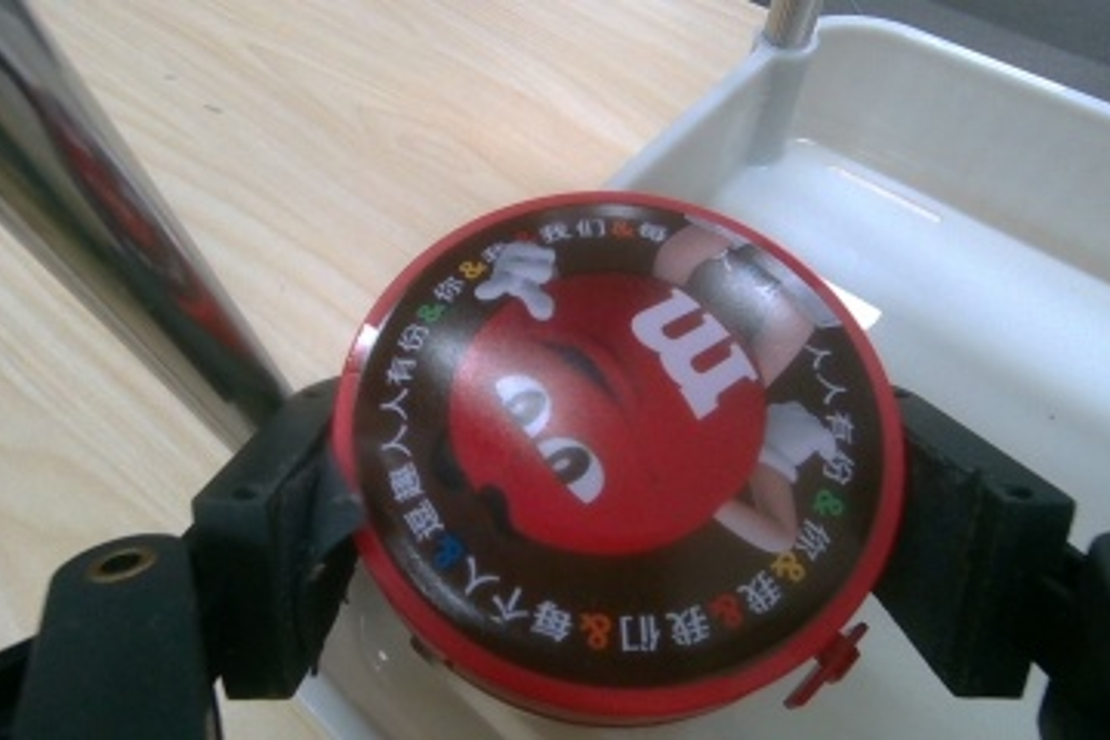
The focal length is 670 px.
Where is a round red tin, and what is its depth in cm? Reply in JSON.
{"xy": [621, 448], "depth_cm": 7.6}
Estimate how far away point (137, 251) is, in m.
0.062
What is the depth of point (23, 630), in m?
0.180
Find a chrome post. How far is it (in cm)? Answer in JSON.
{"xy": [69, 198], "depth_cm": 5.4}
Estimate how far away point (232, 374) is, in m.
0.081
